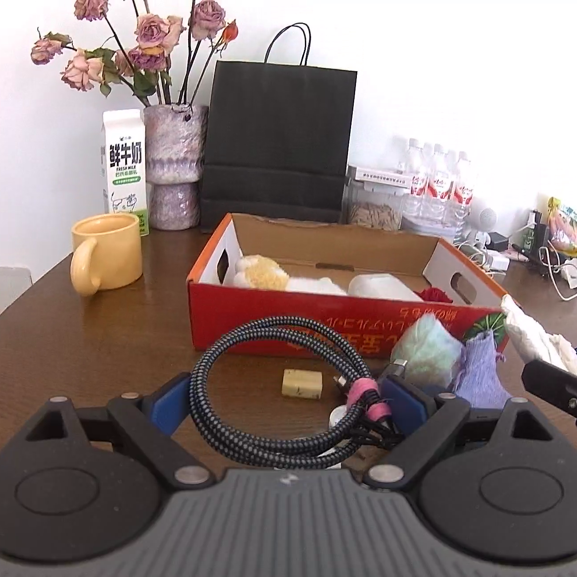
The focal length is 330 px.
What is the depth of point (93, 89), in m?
0.533
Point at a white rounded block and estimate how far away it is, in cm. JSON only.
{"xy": [381, 286], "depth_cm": 35.3}
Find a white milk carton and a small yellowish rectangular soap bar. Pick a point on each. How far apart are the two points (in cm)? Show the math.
White milk carton: at (124, 167), depth ≈ 47.7 cm
Small yellowish rectangular soap bar: at (302, 382), depth ≈ 25.5 cm
Offset in the image plane ≈ 40.6 cm
Depth offset = 47.7 − 25.5 = 22.2 cm
Straight-line distance = √(offset in the image plane² + depth offset²) = √(40.6² + 22.2²) = 46.3 cm
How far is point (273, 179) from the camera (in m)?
0.559
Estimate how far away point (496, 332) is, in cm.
29.0
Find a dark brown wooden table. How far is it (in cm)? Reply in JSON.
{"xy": [48, 346], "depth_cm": 26.5}
